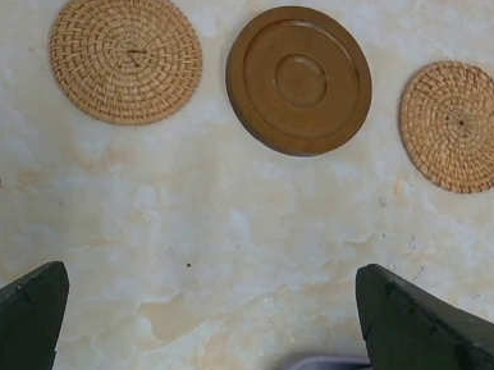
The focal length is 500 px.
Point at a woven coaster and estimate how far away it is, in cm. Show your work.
Location: (123, 46)
Edges: (50, 55), (201, 55)
Size in the image = 201 - 50 = 151 px
Actual size ≈ 9.9 cm
Depth = focal length * actual size / size in the image = 500 * 9.9 / 151 = 32.8 cm
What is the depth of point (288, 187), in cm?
35.0
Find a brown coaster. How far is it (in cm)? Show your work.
Location: (297, 77)
Edges: (244, 28), (353, 136)
Size in the image = sqrt((353 - 244)^2 + (136 - 28)^2) = 153 px
Actual size ≈ 10.8 cm
Depth = focal length * actual size / size in the image = 500 * 10.8 / 153 = 35.3 cm
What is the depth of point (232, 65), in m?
0.34
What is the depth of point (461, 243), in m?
0.38
